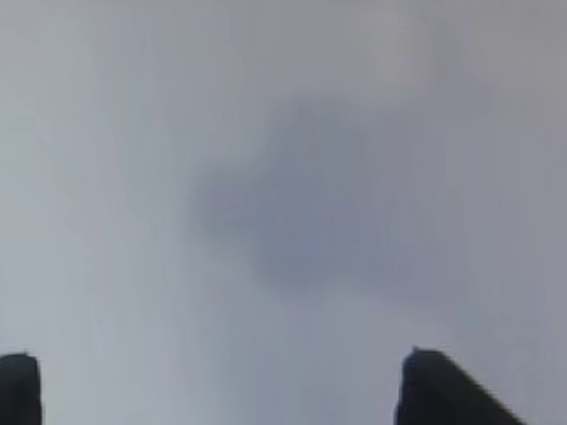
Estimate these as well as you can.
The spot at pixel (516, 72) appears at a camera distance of 12.7 in.
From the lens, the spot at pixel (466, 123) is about 12.5 in away.
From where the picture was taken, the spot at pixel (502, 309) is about 12.0 in away.
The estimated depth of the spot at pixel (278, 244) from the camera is 11.7 in.
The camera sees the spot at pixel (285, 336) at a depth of 11.5 in.
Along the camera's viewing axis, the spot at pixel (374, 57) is 12.5 in out.
